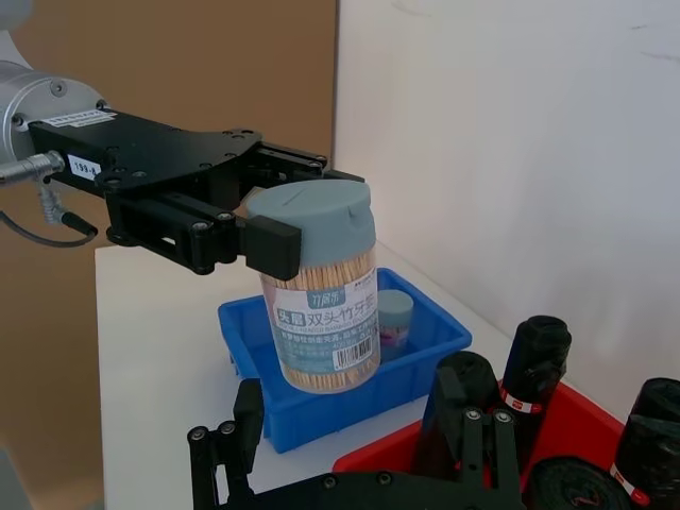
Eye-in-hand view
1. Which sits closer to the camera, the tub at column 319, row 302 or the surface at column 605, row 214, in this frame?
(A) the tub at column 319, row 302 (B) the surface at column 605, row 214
A
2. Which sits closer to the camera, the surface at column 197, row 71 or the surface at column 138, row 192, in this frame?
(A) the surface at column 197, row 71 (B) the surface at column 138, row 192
B
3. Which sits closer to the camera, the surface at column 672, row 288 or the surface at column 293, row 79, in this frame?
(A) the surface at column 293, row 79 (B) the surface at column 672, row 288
B
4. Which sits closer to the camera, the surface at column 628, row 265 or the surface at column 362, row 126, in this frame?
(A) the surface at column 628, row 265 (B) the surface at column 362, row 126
A
